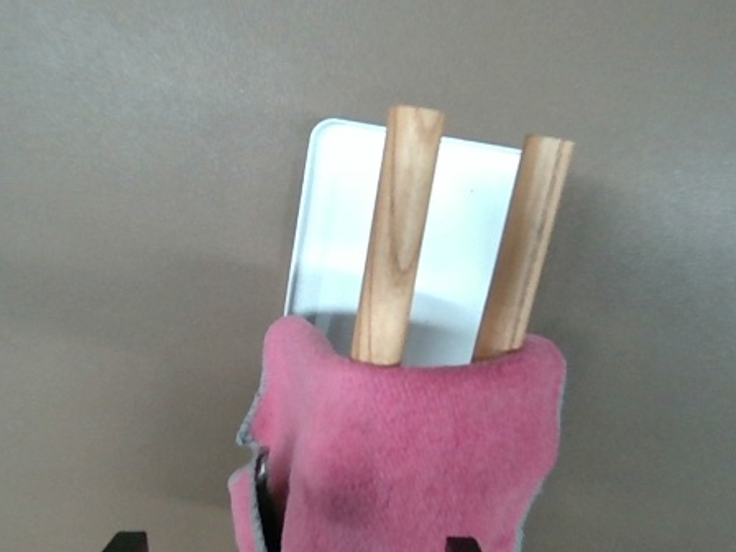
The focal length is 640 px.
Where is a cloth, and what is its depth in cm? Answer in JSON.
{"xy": [380, 464], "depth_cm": 18.2}
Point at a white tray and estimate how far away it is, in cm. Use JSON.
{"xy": [473, 171], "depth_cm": 28.4}
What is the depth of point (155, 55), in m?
0.278
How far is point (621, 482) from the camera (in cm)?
33.2
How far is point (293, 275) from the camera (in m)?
0.301
